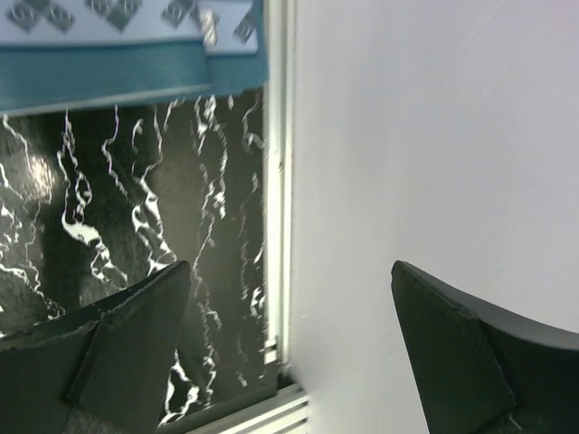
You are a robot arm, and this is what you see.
Question: Looking at this photo, is the spot at pixel (x=227, y=349) or the spot at pixel (x=28, y=183) farther from where the picture was taken?
Answer: the spot at pixel (x=227, y=349)

Question: Has the spot at pixel (x=248, y=253) got more than 50 cm of space between it and the camera? True or false?
Answer: false

Question: Using depth, how far is the spot at pixel (x=15, y=313) from the spot at pixel (x=517, y=42)?
Answer: approx. 42.4 cm

